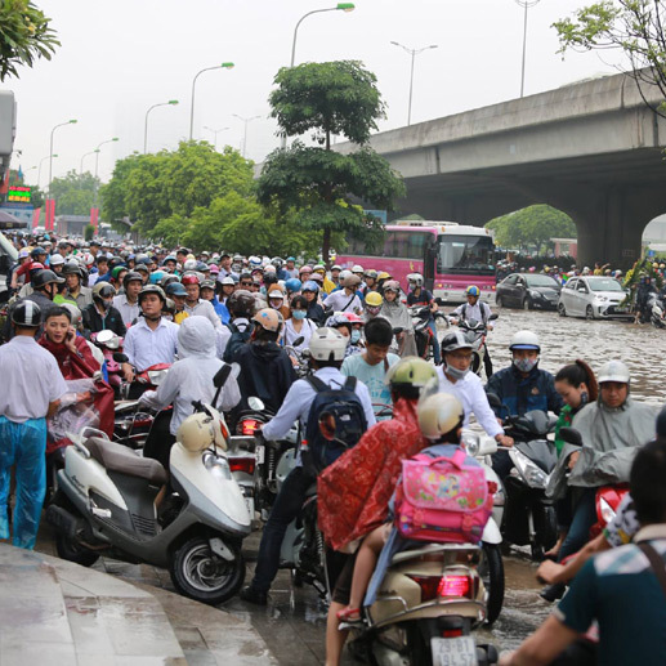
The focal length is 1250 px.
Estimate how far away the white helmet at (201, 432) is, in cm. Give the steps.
Endpoints: (175, 433), (228, 433)
Actual size: about 31.6 cm
Size in pixels = 228 - 175 = 53 px
Distance = focal length * actual size / size in pixels = 1250 * 31.6 / 53 = 745.3 cm
